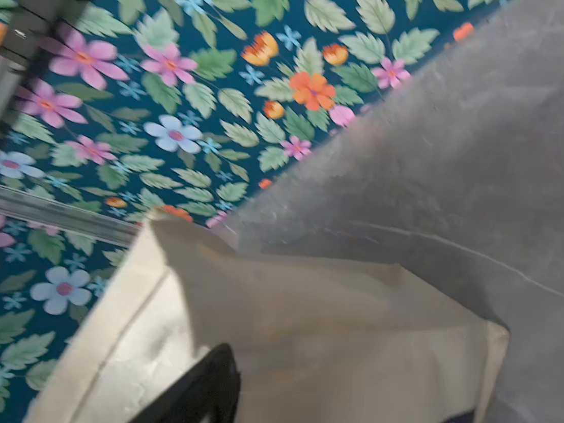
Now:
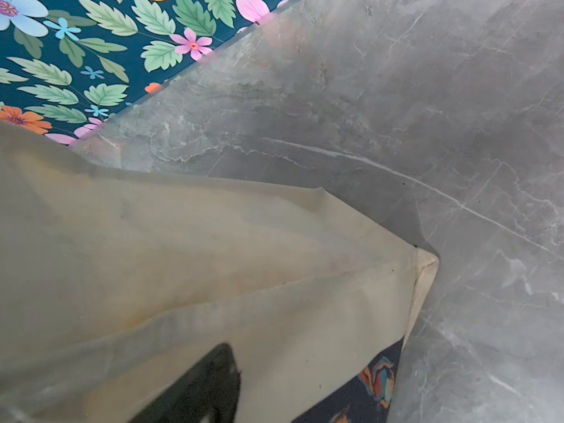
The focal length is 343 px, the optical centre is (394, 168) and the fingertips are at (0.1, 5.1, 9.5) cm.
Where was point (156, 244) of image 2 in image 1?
[278, 295]
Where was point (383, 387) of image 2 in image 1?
out of view
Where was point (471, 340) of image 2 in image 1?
[547, 420]
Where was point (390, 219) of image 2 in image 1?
[460, 292]
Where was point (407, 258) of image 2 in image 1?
[476, 327]
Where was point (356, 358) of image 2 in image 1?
[426, 414]
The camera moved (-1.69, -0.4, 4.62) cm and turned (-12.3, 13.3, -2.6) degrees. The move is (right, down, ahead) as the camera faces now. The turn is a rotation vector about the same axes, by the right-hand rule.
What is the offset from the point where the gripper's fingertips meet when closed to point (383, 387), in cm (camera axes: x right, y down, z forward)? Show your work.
Same point in image 1: out of view, so can't triangulate
Depth ≈ 23.0 cm
Right of the camera ≈ -0.8 cm
Down from the camera ≈ 13.8 cm
Offset = (right, down, depth) − fingertips = (-0.8, 13.8, 23.0) − (0.1, 5.1, 9.5) = (-0.9, 8.7, 13.5) cm
Would closing now pinch that exact spot? no
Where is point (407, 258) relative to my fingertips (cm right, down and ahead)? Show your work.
Same point in image 1: (476, 327)
Lens distortion: small
With the camera's turn undone = (476, 327) rotated by (12.3, -13.3, 2.6) degrees = (387, 243)
Disparity in x = 387 − 407 = -20 px
Pixels from centre = 387 − 394 = -7 px
Depth = (focal length × move right − pixels from centre × move ahead) ÷ disparity = (343 × (-1.69) − (-7) × 4.62) ÷ (-20) = (-579.67 − (-32.34)) ÷ (-20) = -547.33 ÷ (-20) = 27.4 cm
Right of the camera ≈ 1.0 cm
Down from the camera ≈ 6.7 cm
Offset = (right, down, depth) − fingertips = (1.0, 6.7, 27.4) − (0.1, 5.1, 9.5) = (0.9, 1.6, 17.9) cm
Would closing now pinch that exact spot? no
